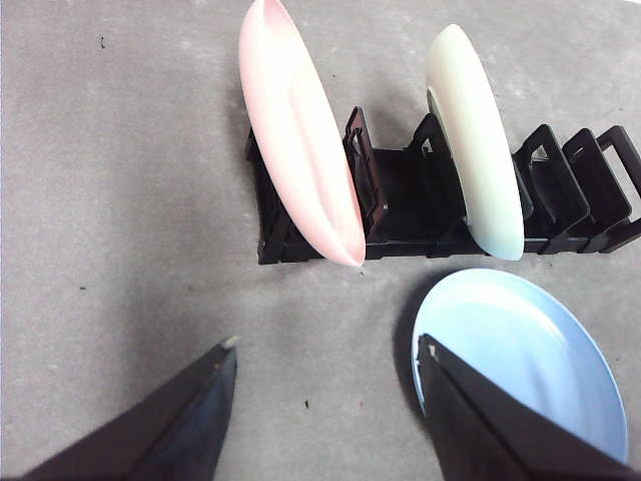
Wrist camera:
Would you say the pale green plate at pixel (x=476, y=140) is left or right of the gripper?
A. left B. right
B.
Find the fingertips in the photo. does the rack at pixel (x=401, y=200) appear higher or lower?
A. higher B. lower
A.
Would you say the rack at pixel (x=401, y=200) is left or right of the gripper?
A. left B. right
B.
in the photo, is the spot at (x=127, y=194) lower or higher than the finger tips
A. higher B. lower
A.
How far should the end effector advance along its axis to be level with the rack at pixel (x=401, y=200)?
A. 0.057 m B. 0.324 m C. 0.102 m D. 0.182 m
B.
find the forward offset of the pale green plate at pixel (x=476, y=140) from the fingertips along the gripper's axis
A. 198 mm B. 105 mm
A.
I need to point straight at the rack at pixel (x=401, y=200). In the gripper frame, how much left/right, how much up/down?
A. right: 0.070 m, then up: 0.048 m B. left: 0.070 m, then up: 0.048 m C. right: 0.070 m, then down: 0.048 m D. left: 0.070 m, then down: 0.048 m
C.
